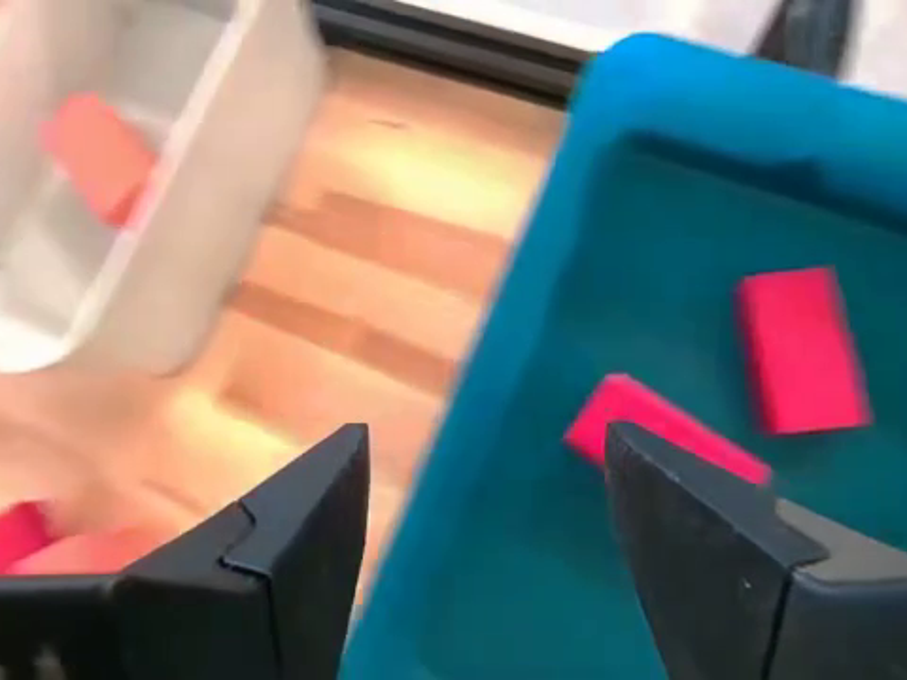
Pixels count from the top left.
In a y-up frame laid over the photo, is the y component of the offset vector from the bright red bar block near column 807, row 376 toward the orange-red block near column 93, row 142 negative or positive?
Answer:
positive
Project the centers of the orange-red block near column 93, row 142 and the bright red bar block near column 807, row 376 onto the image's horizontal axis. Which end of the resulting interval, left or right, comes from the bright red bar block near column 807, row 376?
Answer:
right
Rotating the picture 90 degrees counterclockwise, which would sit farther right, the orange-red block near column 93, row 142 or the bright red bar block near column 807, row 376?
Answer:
the bright red bar block
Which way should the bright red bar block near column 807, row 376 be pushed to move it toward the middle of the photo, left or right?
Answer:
left
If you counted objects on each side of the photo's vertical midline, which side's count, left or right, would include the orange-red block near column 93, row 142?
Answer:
left
